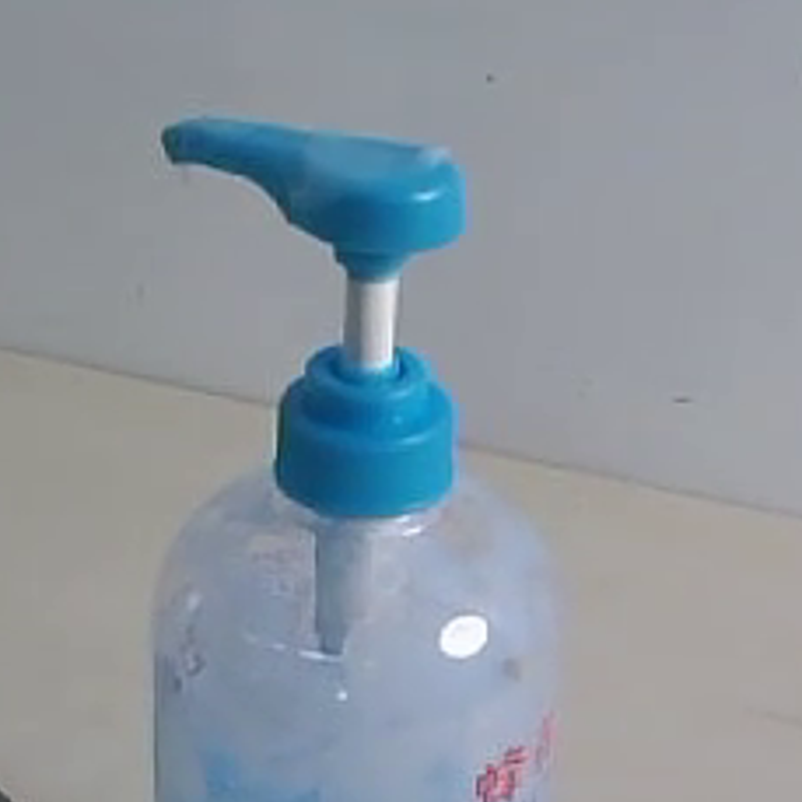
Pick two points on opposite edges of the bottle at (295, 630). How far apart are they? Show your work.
True size ≈ 8.2 cm
Opposite edges: (155, 630), (555, 630)
Apparent size = 555 − 155 = 400 px
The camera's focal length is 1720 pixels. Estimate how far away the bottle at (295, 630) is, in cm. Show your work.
Depth = focal length × true size / apparent size = 1720 × 8.2 / 400 = 35.3 cm
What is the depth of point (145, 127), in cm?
72.6
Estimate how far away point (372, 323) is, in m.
0.326
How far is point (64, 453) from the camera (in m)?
0.733
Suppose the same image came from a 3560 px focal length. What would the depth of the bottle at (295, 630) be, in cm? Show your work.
Depth = focal length × true size / apparent size = 3560 × 8.2 / 400 = 73.0 cm
